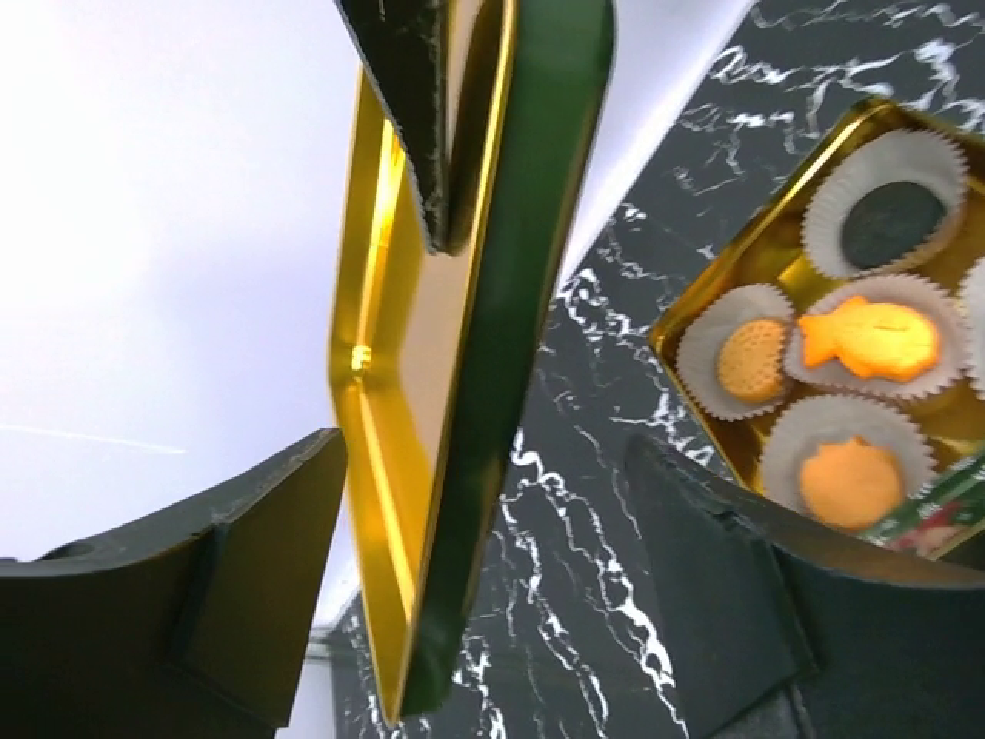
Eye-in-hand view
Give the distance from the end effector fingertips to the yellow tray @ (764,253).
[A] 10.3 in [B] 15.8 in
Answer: A
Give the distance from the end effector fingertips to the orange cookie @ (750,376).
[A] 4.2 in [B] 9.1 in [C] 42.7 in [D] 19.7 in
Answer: B
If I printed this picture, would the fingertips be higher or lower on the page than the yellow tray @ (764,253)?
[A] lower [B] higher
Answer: A
